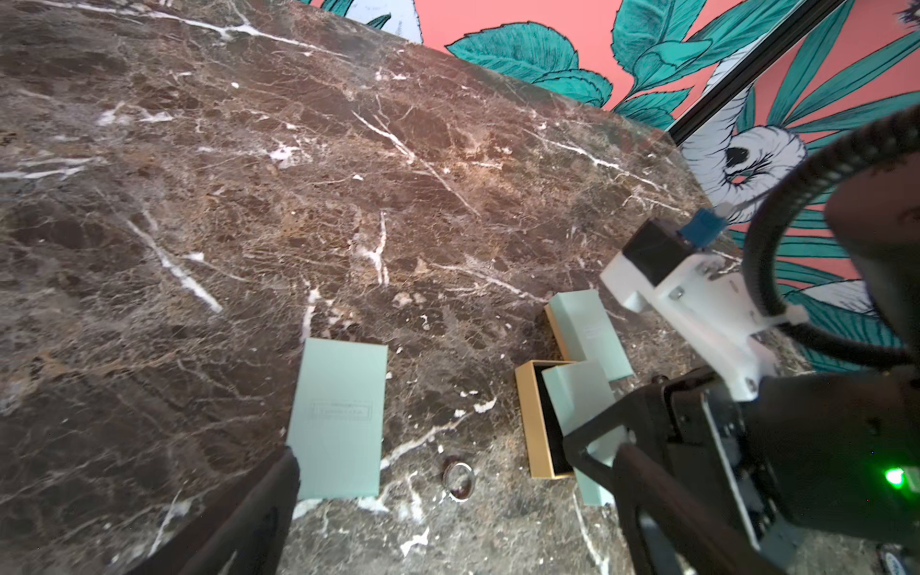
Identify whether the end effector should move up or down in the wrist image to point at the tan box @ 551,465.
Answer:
Should be down.
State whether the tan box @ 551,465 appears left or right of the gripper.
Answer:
right
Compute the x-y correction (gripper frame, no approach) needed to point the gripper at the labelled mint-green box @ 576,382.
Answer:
Move 3.7in right and 3.3in down.
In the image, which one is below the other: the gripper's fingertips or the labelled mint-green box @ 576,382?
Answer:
The gripper's fingertips appear below the labelled mint-green box @ 576,382 in the image.
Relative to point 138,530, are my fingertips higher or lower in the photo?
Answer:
In the photo, the fingertips appear higher than point 138,530.
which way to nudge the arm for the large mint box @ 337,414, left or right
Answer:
I'm going with left.
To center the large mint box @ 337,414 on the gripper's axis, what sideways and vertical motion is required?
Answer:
You'd move 2.6in left and 2.4in down.
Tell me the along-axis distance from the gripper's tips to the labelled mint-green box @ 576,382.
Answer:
Looks like 4.7in.
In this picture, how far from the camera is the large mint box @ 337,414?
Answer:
7.3in or so.
